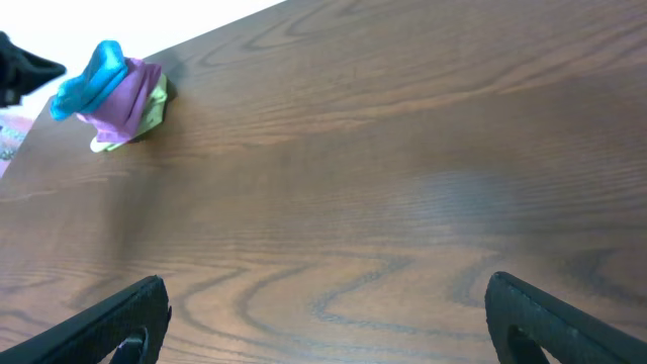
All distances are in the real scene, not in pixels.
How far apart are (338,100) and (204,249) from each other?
0.27m

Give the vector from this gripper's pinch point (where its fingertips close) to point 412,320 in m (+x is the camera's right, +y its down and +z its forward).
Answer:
(0.084, 0.091, 0.200)

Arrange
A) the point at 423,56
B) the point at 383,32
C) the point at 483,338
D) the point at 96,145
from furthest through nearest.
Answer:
the point at 96,145 > the point at 383,32 > the point at 423,56 > the point at 483,338

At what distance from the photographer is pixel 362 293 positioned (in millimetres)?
324

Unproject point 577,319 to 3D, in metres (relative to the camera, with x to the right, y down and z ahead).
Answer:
(0.052, 0.028, 0.065)

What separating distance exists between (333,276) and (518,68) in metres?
0.31

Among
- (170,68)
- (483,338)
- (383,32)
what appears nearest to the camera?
(483,338)

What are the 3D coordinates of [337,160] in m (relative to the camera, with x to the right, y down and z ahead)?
(0.021, -0.025, 0.411)

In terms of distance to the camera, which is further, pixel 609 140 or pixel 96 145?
pixel 96 145

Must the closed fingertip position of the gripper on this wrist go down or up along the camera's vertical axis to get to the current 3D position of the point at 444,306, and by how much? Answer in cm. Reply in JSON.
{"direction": "down", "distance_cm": 7.7}

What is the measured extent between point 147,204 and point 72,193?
23.7 cm

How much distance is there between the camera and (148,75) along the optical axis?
60.2cm

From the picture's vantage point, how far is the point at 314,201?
0.40 metres

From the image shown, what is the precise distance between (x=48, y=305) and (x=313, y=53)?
0.58 m

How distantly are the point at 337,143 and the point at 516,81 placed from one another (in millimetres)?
214

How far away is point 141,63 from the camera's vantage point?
0.59 m

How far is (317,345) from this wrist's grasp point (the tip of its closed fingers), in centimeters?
25.8

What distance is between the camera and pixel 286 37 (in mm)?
583

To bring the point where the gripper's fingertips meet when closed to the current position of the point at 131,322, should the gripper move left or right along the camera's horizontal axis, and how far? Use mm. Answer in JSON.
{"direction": "left", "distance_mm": 45}

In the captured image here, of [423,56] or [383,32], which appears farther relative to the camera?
[383,32]

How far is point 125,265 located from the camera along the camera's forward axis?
483 mm

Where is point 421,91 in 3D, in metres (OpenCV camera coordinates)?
(0.125, -0.111, 0.407)

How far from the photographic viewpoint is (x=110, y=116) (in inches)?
22.42

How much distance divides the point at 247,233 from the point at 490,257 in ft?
0.91

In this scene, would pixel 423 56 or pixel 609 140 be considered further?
pixel 423 56

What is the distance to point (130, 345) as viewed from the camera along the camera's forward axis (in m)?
0.08

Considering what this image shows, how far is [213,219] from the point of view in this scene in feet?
1.48
